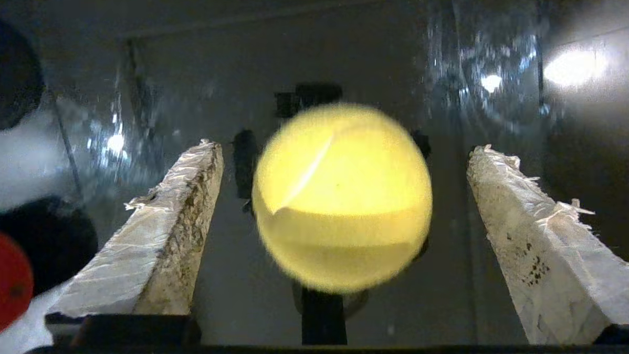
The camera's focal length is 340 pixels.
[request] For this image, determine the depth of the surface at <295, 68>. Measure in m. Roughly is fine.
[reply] Somewhere near 0.16 m.
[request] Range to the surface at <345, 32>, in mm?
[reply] Somewhere near 163 mm.
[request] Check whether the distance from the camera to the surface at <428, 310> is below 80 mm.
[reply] no
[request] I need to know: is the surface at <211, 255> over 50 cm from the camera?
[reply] no
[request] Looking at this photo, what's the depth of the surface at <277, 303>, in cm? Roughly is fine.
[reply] Depth: 19 cm.
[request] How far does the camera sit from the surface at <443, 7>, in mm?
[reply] Approximately 164 mm.
